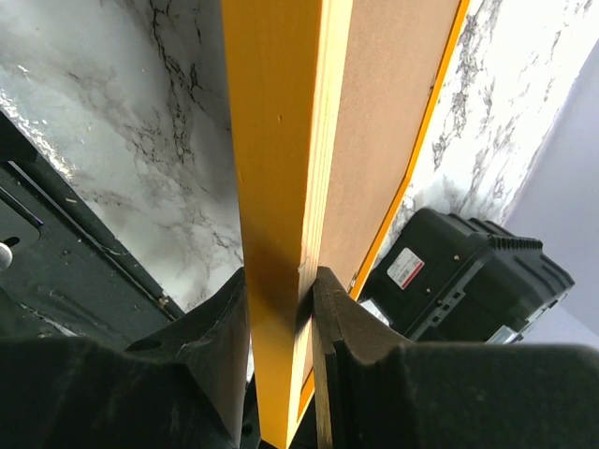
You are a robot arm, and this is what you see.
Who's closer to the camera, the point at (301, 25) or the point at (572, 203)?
the point at (301, 25)
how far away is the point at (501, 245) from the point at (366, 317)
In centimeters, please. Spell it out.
fifty-one centimetres
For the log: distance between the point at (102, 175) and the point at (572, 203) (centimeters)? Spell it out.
eighty-eight centimetres
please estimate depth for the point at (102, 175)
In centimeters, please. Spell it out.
twenty-four centimetres
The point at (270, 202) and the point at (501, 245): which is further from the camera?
the point at (501, 245)
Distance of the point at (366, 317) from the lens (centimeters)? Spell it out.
nine centimetres
